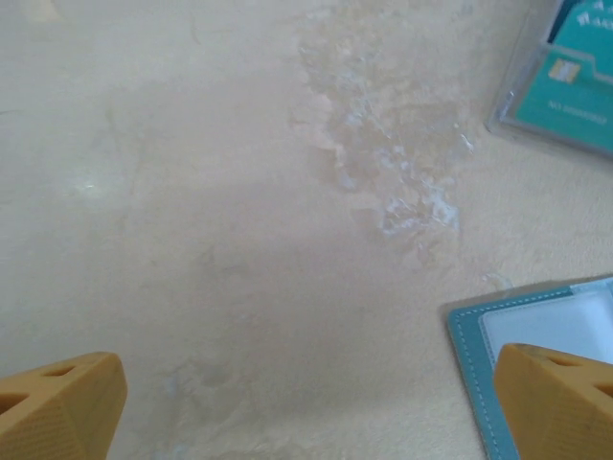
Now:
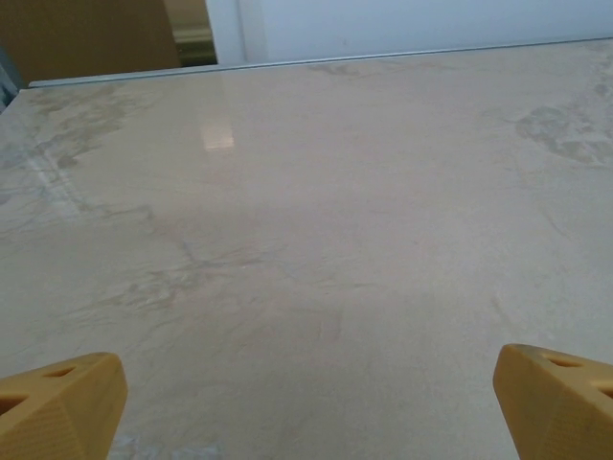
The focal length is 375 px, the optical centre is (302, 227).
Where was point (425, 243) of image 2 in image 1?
[71, 67]
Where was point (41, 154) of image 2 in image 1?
out of view
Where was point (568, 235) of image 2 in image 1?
[202, 42]
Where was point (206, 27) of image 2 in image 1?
out of view
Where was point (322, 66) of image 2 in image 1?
out of view
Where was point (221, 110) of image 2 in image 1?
out of view
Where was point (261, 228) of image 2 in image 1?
out of view
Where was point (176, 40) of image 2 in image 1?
out of view
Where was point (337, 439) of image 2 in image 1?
out of view
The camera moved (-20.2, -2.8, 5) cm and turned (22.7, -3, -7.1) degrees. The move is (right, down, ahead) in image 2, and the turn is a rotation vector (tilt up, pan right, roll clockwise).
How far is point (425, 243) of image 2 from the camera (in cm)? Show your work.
In image 1: (71, 67)
Lens distortion: small
With the camera's turn undone = (71, 67) rotated by (-22.7, 3, 7.1) degrees = (127, 204)
Shift in x = 127 - 425 = -298 px
Pixels from centre = 127 - 302 = -175 px
Depth = (focal length * move right - pixels from centre * move ahead) / shift = (375 * (-20.2) - (-175) * 5) / (-298) = (-7575 - (-875)) / (-298) = -6700 / (-298) = 22.5 cm
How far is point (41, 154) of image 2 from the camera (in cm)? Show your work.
In image 1: out of view, so can't triangulate
Depth: about 30.3 cm
